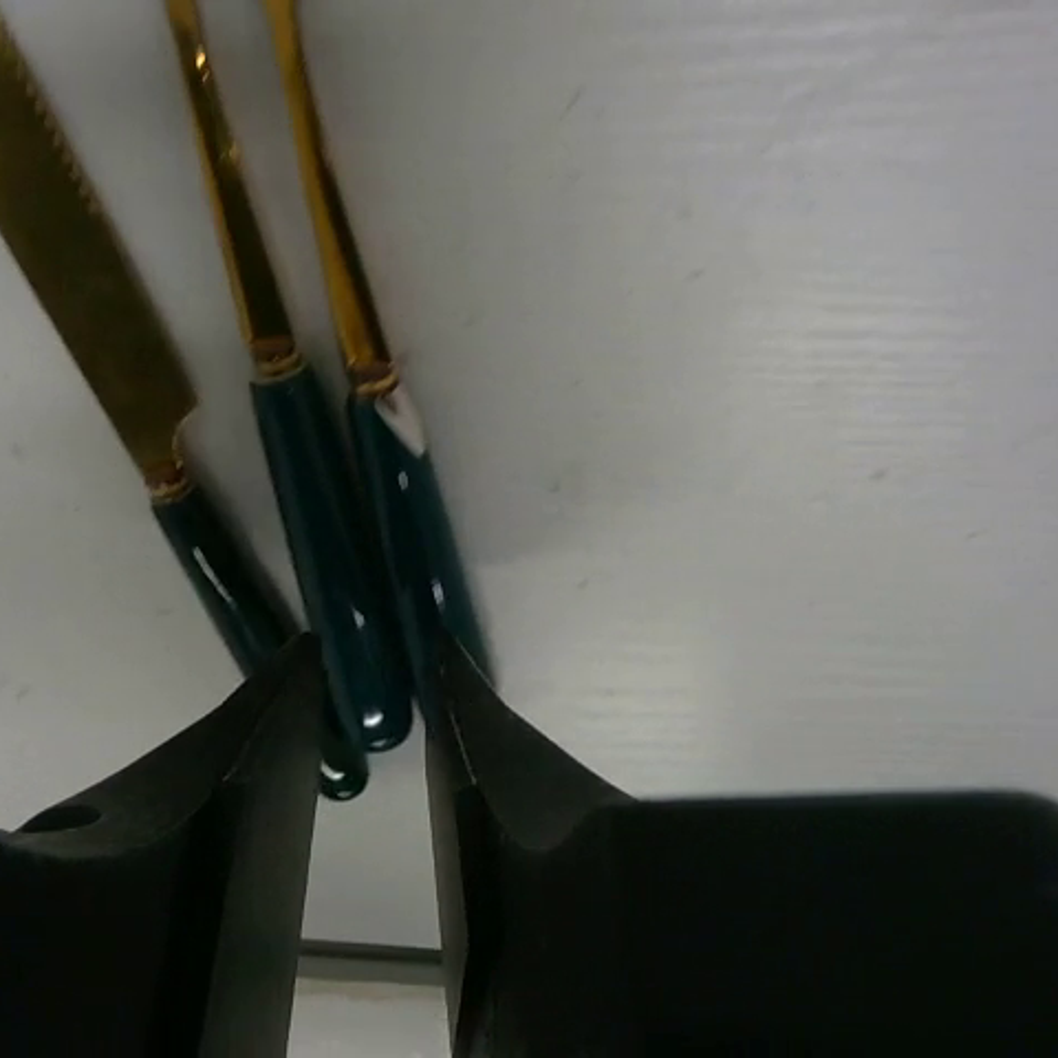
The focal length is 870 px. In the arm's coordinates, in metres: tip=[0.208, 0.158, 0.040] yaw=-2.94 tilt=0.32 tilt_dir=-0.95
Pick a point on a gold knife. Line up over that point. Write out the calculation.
Gold knife: at (49, 221)
Where the gripper would land: (381, 613)
Offset right in the picture ≈ -0.050 m
Offset up in the picture ≈ 0.066 m
Picture right, in the arm's axes = (cos(yaw), sin(yaw)) = (cos(-2.94), sin(-2.94)) = (-0.980, -0.200)
Picture up, in the arm's axes = (-sin(yaw), cos(yaw)) = (0.200, -0.980)
Move = offset right × picture right + offset up × picture up = -0.050 × (-0.980, -0.200) + 0.066 × (0.200, -0.980) = (0.062, -0.055) m
Target = tip + move = (0.208, 0.158) + (0.062, -0.055) = (0.270, 0.103) m
Length of the move = √(0.062² + (-0.055)²) = 0.083 m
Lined up already (within 0.02 m)? 0.083 ≥ 0.02, so no
